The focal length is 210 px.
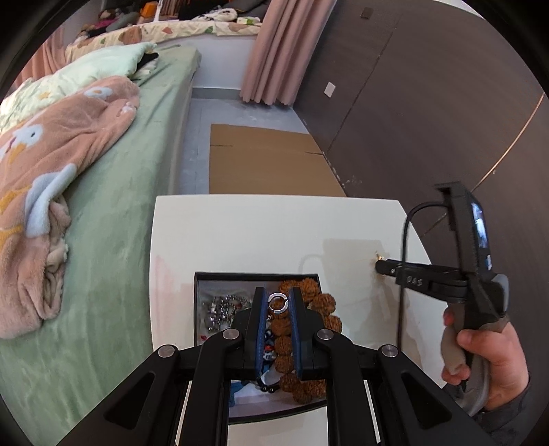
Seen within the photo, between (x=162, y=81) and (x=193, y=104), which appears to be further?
(x=193, y=104)

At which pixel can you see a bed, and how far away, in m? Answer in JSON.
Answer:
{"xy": [113, 213], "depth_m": 0.214}

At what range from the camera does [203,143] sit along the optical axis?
1000 mm

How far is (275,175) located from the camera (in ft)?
3.278

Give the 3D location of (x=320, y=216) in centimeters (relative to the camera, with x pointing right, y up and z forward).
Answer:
(6.4, 3.1, 30.1)

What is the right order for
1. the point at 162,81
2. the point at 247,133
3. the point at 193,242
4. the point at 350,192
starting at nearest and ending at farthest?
the point at 193,242, the point at 162,81, the point at 350,192, the point at 247,133

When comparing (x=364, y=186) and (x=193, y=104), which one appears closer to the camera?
(x=364, y=186)

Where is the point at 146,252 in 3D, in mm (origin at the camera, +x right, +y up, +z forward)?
(-152, -16, 215)

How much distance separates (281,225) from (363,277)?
5.14 inches

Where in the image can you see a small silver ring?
[278, 303]

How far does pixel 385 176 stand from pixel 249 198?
29.83 inches

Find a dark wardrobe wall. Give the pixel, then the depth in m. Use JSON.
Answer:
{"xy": [429, 103], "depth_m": 0.510}

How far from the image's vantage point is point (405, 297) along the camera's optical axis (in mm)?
268

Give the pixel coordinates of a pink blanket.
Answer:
(51, 172)

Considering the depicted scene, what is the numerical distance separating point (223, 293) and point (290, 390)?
106 millimetres

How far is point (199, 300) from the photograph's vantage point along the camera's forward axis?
0.159m

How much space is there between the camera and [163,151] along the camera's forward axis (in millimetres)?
332

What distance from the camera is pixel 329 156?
3.798 ft

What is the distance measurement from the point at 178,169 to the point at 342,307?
27.31 inches

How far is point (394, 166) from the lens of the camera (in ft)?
2.448

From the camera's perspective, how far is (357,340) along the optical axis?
21.6 centimetres

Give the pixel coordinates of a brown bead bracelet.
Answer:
(319,305)

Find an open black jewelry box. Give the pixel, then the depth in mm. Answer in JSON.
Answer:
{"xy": [198, 309], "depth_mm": 153}
